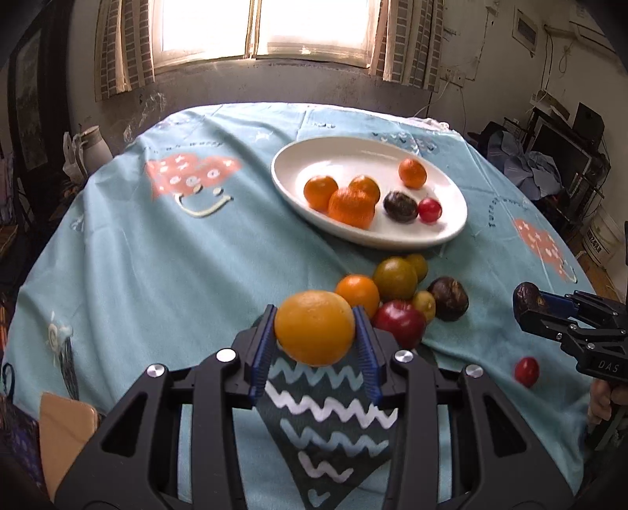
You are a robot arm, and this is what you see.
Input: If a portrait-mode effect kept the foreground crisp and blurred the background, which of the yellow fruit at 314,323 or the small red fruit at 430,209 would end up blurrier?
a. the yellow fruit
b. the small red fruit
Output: b.
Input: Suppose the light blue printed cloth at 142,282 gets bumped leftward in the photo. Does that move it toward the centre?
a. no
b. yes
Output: a.
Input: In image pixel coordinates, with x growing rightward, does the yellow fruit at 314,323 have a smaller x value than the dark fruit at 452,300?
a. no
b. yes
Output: b.
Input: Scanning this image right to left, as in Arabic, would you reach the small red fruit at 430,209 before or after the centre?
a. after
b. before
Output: b.
